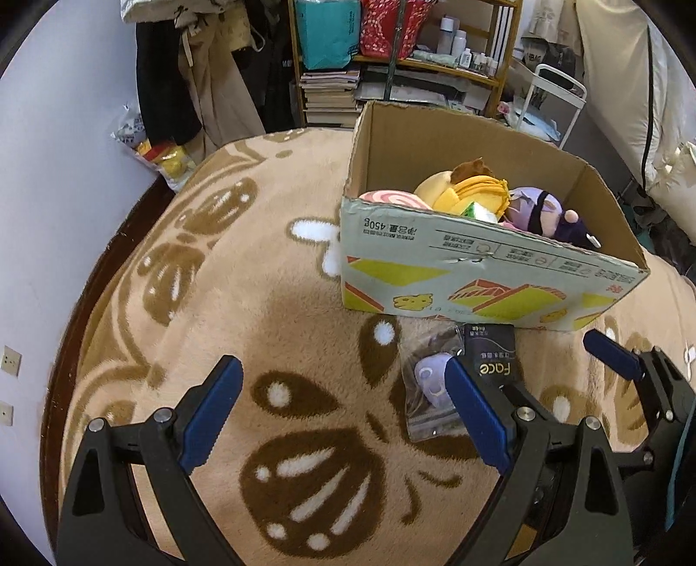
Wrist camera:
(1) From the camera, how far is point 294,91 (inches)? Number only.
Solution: 29.7
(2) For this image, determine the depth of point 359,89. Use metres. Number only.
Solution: 0.742
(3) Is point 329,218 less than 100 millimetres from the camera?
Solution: no
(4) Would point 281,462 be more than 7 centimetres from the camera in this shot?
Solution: yes
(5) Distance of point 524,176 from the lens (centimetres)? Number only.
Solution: 21.4
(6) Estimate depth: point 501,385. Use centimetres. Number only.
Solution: 16.5
